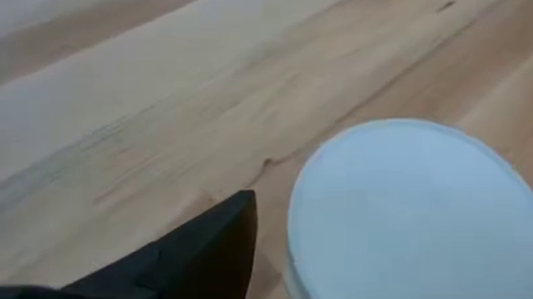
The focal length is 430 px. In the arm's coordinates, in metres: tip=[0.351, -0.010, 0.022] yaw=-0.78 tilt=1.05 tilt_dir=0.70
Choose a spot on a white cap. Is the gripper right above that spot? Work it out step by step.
White cap: at (421, 239)
Spot straight below the gripper: (367, 209)
Offset right in the picture ≈ 0.001 m
Offset up in the picture ≈ -0.024 m
Picture right, in the arm's axes = (cos(yaw), sin(yaw)) = (cos(-0.78), sin(-0.78)) = (0.711, -0.703)
Picture up, in the arm's axes = (-sin(yaw), cos(yaw)) = (0.703, 0.711)
Move = offset right × picture right + offset up × picture up = 0.001 × (0.711, -0.703) + (-0.024) × (0.703, 0.711) = (-0.016, -0.018) m
Goal = tip + move = (0.351, -0.010) + (-0.016, -0.018) = (0.335, -0.028) m
Distance to move = √((-0.016)² + (-0.018)²) = 0.024 m
Lined up (within 0.02 m)? 0.024 ≥ 0.02, so no
